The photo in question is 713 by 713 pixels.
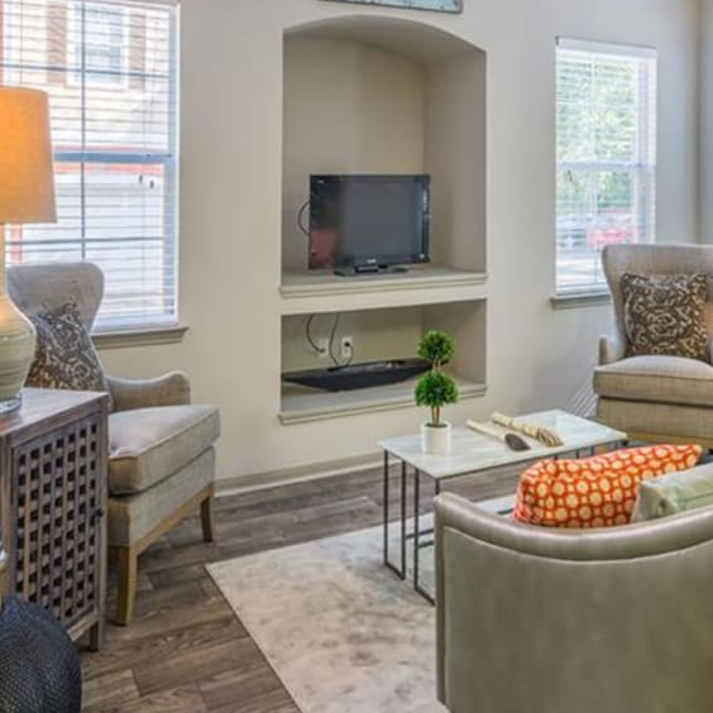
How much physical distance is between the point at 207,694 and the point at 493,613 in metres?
1.07

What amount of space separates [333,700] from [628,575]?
125cm

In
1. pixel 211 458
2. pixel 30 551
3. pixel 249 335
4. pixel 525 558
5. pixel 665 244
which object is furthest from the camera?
pixel 665 244

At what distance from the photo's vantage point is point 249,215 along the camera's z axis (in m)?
4.10

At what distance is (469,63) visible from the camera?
4.76 metres

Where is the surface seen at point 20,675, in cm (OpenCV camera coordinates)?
(-67, 64, 175)

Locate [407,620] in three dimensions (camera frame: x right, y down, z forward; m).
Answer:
(0.17, 0.87, 2.79)

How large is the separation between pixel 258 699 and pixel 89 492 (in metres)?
0.80

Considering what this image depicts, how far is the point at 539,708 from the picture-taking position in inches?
65.6

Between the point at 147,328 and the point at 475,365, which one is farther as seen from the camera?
the point at 475,365

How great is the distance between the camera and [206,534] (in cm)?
354

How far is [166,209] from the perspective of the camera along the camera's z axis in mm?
3971

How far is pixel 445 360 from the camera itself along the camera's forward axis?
3156mm

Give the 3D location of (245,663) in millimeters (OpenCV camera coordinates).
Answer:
(-331, 930, 2594)

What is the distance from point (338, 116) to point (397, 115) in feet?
1.43

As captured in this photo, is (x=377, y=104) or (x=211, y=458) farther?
(x=377, y=104)

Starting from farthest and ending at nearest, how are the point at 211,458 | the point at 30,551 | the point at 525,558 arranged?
the point at 211,458 > the point at 30,551 > the point at 525,558

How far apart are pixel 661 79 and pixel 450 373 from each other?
234 cm

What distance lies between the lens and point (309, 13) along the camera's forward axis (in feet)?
13.5

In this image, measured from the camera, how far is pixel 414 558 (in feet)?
10.4

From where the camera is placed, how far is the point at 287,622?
9.23ft

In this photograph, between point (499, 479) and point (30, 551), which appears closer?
point (30, 551)

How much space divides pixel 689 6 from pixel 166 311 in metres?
3.88
